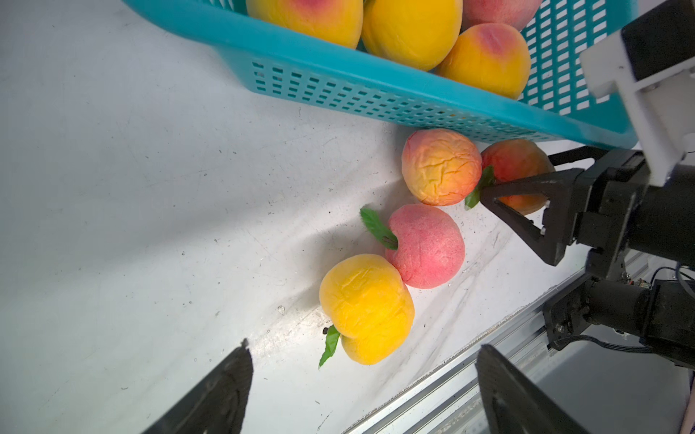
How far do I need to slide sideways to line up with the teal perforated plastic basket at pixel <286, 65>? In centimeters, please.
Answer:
Left by 3.4 cm.
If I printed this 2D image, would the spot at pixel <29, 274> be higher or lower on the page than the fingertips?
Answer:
Higher.
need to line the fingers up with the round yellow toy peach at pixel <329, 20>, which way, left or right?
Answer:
Left.
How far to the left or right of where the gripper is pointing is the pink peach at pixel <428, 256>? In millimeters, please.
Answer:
Right by 58 mm.
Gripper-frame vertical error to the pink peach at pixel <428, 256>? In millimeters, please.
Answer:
Down by 27 mm.
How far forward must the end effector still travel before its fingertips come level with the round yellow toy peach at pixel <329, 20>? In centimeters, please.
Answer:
11.7 cm.
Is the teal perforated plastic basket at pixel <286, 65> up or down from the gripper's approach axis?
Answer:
Up.
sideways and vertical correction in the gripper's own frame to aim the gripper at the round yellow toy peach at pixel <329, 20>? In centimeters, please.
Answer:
Left by 1.6 cm; up by 12.1 cm.
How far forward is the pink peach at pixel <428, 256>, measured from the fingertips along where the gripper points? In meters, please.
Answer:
0.099 m.
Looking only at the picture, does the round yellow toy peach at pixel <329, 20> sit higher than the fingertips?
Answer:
Yes.
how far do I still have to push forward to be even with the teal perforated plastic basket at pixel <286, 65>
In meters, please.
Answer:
0.075 m.
